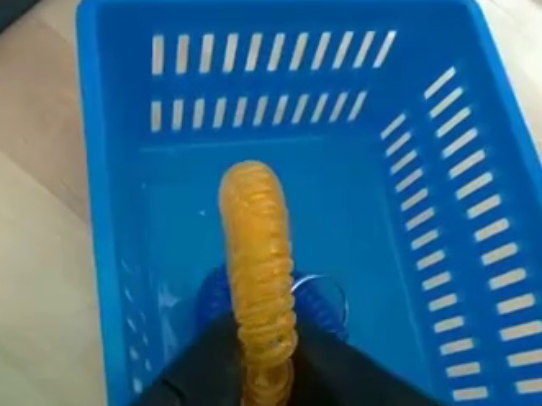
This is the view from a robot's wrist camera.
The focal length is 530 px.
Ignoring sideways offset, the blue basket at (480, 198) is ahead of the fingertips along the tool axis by 54 mm.
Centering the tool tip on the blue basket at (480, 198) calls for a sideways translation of 67 mm right.
